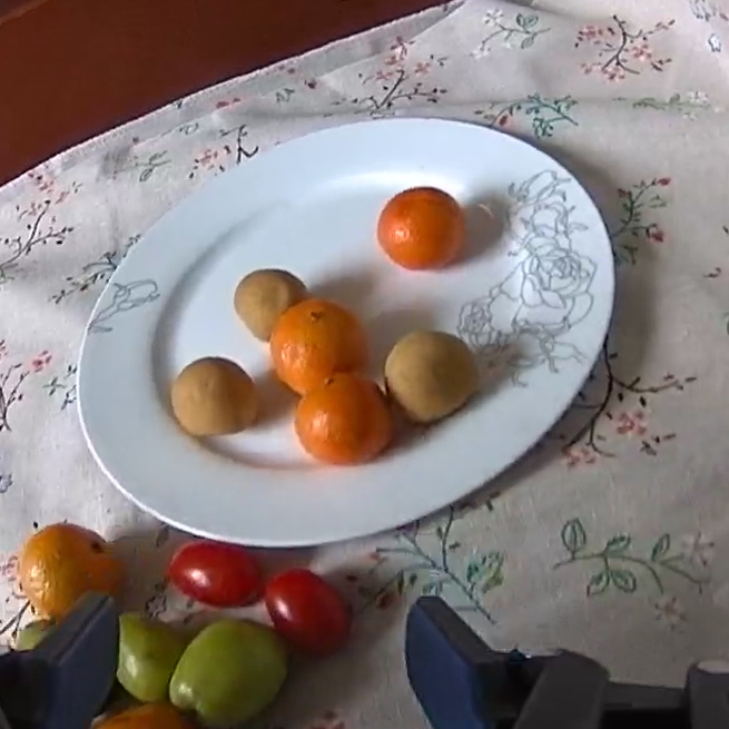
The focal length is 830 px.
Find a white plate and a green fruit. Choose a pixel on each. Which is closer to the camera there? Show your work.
White plate: pixel (532, 284), depth ≈ 27.1 cm
Green fruit: pixel (228, 677), depth ≈ 21.3 cm
Compare the depths: 21.3 < 27.1
Closer: green fruit
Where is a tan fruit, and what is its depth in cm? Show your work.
Pixel: (433, 375)
Edges: (394, 402), (465, 345)
Span in the image = √((465 - 394)² + (402 - 345)²) = 91 px
Real span ≈ 2.8 cm
Distance = focal length × real span / span in the image = 830 × 2.8 / 91 = 25.5 cm
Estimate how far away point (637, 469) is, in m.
0.220
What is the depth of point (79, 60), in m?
0.402
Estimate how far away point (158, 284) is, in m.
0.342
